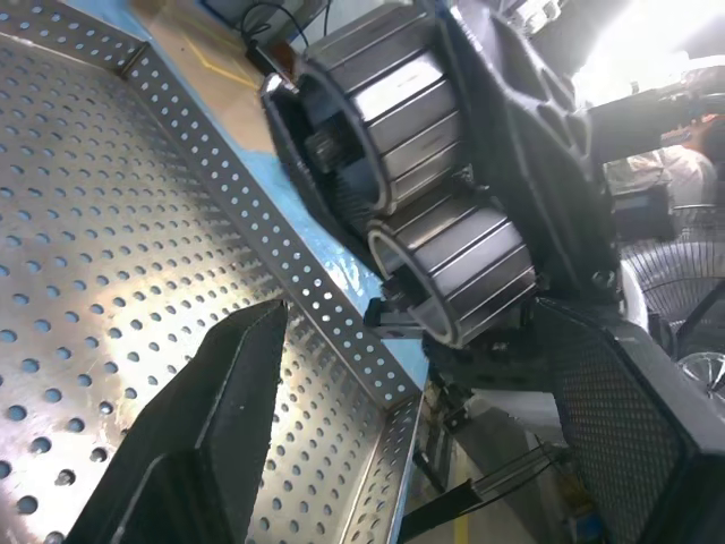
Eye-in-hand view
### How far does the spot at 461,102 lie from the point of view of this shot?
79 millimetres

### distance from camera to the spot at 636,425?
66 millimetres

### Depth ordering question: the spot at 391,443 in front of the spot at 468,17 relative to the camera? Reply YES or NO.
NO

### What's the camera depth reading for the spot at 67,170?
250 millimetres

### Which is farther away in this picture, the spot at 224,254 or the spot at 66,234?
The spot at 224,254

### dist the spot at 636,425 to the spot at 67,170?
291 millimetres

